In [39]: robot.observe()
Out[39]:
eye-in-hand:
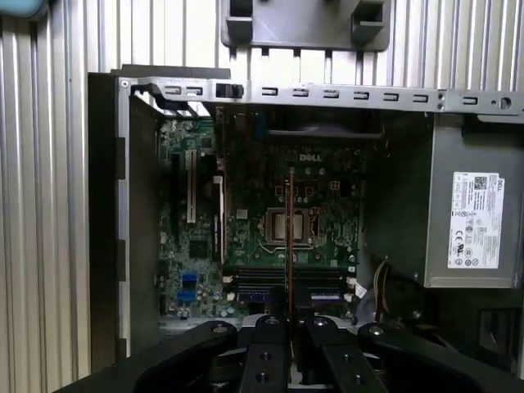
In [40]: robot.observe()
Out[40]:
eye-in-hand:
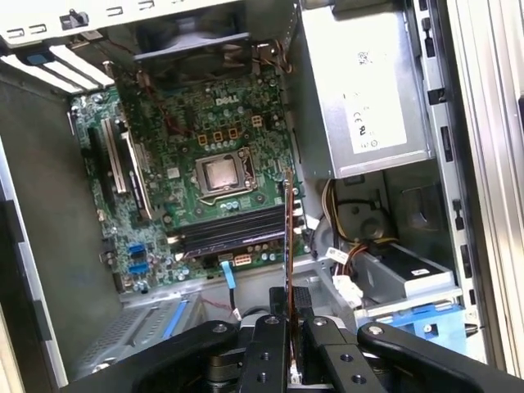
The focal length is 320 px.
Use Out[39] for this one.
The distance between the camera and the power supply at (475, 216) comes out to 26 cm.
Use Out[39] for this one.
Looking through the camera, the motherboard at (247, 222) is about 40 cm away.
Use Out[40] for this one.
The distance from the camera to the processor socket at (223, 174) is 38 cm.
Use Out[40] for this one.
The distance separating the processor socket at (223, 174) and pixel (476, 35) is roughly 27 cm.
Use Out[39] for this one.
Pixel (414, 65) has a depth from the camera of 40 cm.
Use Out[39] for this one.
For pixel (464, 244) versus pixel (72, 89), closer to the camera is pixel (464, 244).
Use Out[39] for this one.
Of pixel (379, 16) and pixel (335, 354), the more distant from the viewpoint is pixel (379, 16).
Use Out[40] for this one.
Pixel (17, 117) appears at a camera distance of 29 cm.
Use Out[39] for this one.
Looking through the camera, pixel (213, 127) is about 39 cm away.
